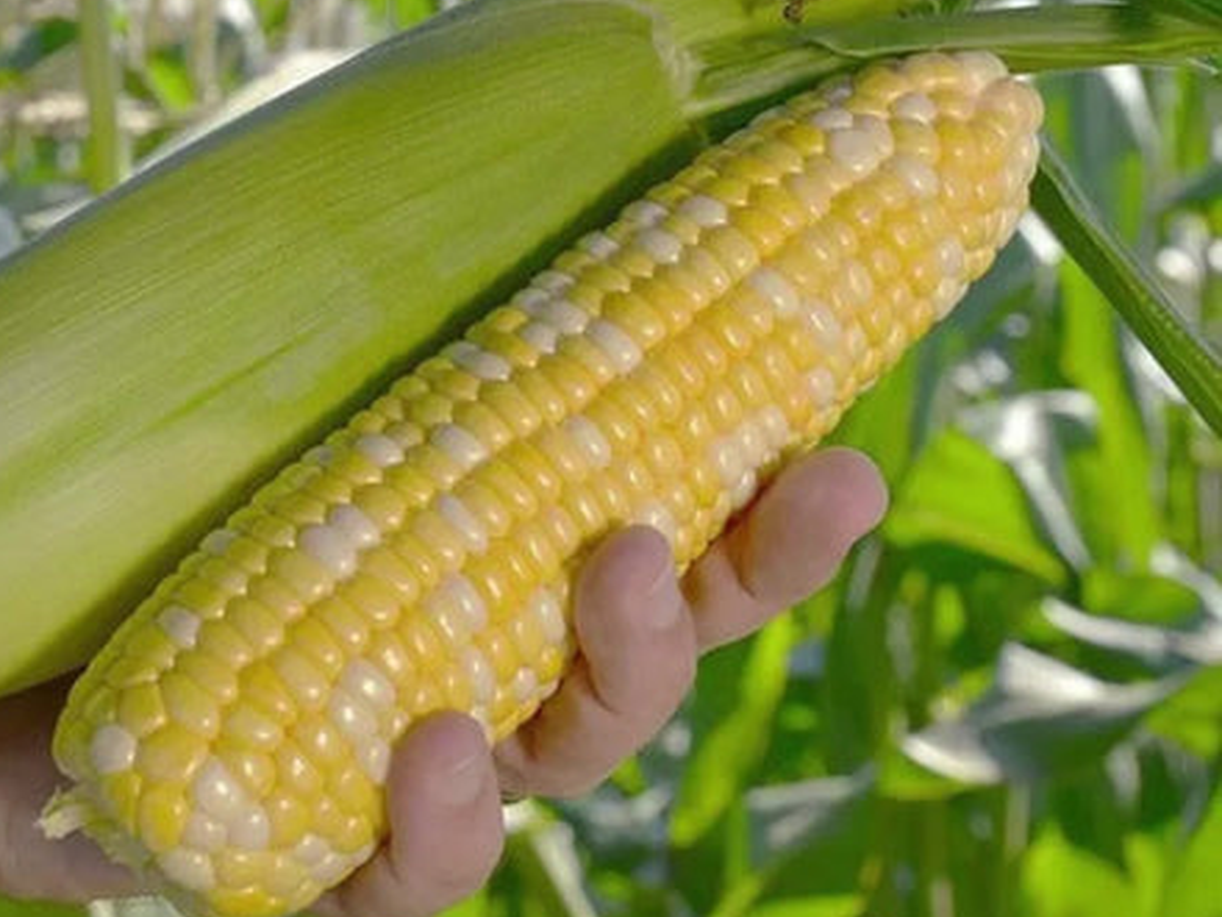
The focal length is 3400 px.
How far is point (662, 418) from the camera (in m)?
0.580
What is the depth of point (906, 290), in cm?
60.2
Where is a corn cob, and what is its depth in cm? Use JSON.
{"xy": [529, 479], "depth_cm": 57.2}
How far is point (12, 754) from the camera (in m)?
0.641
